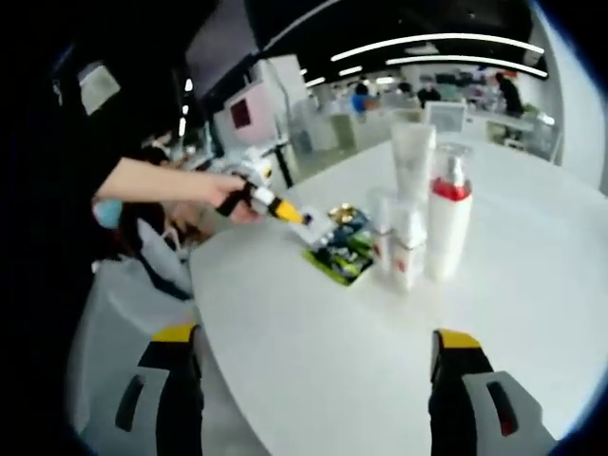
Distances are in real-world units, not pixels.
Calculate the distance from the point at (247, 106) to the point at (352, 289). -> 73.0 cm
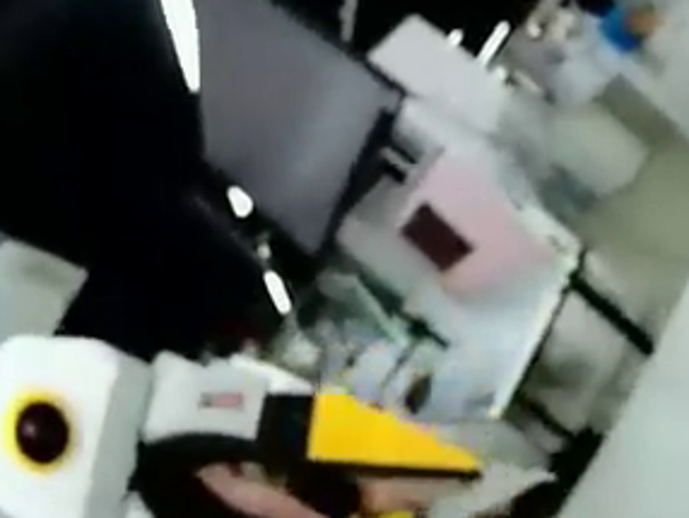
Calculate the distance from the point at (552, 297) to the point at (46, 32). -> 230.7 cm
